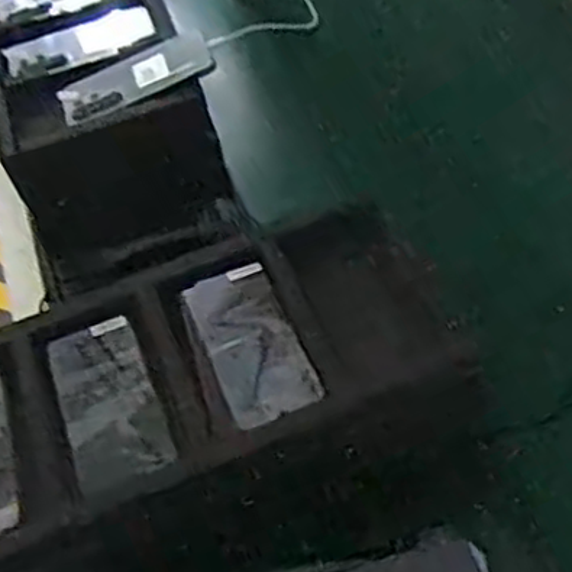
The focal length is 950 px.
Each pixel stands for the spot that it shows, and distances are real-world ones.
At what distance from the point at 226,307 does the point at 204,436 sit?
12.1cm

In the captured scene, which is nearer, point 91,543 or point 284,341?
point 91,543

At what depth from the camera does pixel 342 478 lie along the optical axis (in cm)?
72.5

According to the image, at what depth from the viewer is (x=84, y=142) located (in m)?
0.992

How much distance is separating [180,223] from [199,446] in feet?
1.157

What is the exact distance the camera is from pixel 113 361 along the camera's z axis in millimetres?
815

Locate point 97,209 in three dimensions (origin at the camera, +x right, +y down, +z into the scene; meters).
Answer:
(-0.203, -0.082, 1.040)

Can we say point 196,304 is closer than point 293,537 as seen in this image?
No

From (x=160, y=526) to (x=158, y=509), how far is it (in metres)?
0.013

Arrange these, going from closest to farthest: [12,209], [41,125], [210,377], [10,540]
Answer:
1. [10,540]
2. [210,377]
3. [41,125]
4. [12,209]

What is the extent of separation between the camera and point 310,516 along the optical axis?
737mm

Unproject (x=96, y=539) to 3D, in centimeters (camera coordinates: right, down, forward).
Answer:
(-14.4, 19.3, 72.9)

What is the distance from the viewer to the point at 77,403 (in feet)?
2.591

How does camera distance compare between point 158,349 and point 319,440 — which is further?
point 158,349

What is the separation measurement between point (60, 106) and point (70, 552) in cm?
51.3

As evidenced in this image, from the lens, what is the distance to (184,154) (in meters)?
0.997

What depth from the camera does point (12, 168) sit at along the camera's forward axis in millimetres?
1000

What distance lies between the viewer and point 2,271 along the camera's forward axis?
2122 mm

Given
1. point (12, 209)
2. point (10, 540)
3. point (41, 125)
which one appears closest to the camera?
point (10, 540)

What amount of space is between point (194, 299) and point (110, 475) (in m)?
0.171

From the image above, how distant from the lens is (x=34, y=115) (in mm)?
1034

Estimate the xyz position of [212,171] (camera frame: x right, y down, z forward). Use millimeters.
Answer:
(-78, -121, 1018)

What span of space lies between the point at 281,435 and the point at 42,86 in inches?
21.94
